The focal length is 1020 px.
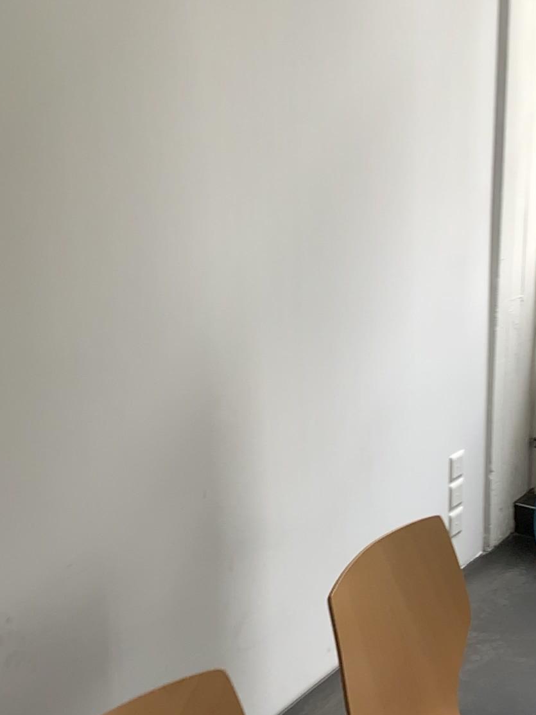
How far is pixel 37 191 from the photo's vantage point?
1853 millimetres

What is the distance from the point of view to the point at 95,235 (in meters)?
1.98

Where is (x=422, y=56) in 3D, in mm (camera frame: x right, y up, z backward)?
(421, 816, -2793)

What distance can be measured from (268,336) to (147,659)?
79 centimetres

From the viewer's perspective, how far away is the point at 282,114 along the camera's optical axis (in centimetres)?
237

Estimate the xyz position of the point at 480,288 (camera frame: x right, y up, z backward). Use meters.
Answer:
(0.68, 0.22, -3.26)

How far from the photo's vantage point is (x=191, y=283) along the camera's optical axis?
7.27 ft

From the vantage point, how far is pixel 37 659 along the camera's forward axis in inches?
78.9

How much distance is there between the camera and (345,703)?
1671 mm

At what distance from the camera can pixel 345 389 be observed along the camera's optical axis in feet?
8.99

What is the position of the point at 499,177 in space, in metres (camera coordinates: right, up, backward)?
(0.74, 0.57, -3.25)

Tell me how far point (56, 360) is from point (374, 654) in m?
0.80

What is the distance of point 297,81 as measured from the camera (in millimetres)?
2392

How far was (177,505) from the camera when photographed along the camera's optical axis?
2.28 m

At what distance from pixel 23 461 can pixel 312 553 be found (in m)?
1.06
